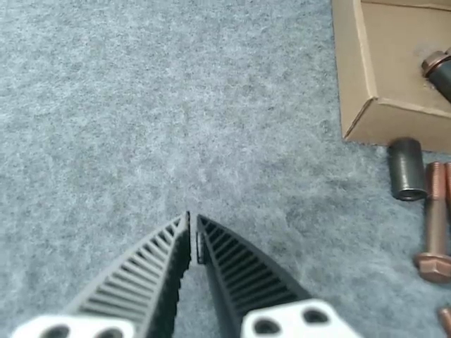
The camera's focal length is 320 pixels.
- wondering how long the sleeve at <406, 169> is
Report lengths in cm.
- Around 3.7 centimeters long.
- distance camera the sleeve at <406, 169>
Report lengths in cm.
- It's roughly 17.6 centimeters from the lens.
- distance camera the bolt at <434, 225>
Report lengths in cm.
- 16.4 centimeters from the camera.
